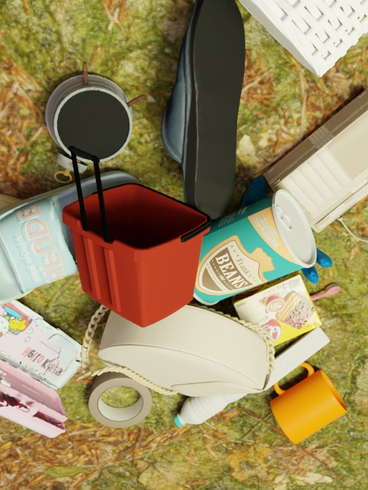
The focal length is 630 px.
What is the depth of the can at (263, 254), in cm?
77.6
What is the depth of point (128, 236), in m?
0.634
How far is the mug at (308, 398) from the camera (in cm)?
99.0
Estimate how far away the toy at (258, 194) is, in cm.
85.0
